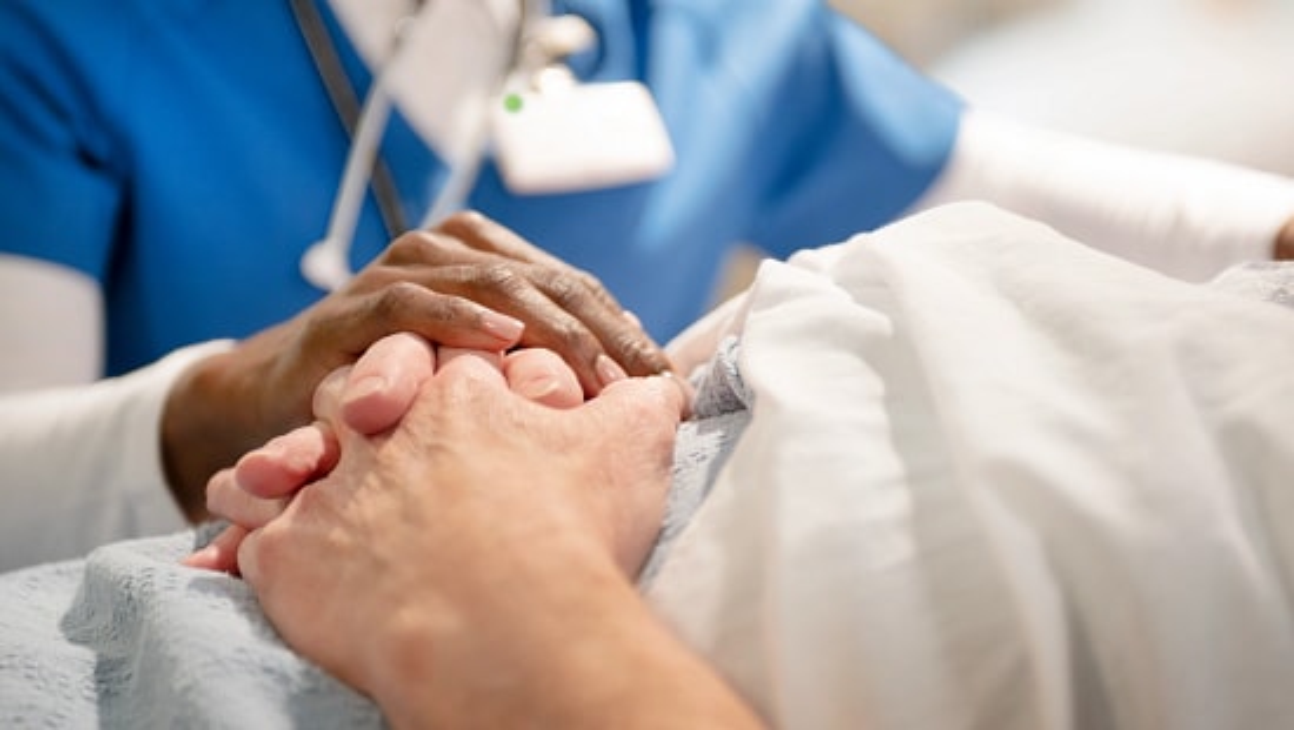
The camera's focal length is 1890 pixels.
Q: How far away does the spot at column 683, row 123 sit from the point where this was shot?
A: Approximately 987 millimeters.
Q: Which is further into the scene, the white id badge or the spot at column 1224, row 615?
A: The white id badge, I'd say.
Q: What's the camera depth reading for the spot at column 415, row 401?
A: Its depth is about 566 millimeters.
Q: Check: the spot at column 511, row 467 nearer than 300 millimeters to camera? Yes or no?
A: no
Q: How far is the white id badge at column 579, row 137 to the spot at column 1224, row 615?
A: The distance is about 517 millimeters.
